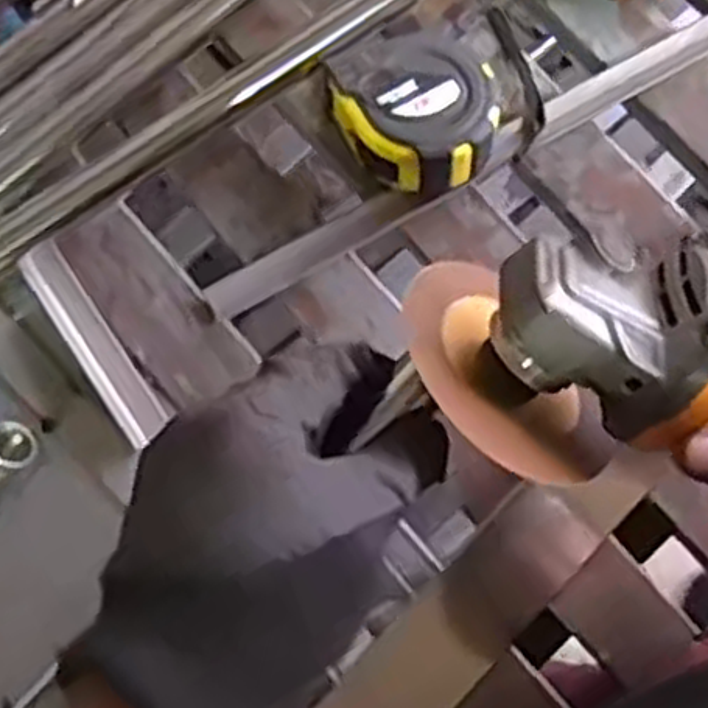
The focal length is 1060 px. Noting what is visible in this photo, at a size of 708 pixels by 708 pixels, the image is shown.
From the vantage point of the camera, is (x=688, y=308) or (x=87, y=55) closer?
(x=688, y=308)

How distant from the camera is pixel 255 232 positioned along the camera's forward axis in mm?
602

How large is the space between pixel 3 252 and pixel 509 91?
11.49 inches

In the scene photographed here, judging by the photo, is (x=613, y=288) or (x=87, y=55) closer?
(x=613, y=288)

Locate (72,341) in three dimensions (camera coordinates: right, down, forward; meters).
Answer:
(-0.149, -0.008, 0.582)

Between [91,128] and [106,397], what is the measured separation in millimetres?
152

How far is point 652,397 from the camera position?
38.1 centimetres

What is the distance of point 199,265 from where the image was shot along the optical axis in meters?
0.59

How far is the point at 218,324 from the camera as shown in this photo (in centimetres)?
59.2

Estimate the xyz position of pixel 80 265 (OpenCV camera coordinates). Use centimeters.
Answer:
(-14.8, -5.0, 59.0)

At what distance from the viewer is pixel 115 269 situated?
592 mm

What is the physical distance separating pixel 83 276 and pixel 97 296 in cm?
1.4

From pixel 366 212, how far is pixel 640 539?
9.05 inches

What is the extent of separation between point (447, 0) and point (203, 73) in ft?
0.49

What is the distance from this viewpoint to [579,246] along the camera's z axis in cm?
39.1

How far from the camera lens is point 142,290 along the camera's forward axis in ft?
1.94

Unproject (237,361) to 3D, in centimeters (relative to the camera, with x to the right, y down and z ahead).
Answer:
(-6.3, 0.3, 59.1)

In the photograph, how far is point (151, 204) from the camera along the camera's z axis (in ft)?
1.97

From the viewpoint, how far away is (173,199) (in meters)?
0.60

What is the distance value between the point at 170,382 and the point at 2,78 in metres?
0.19
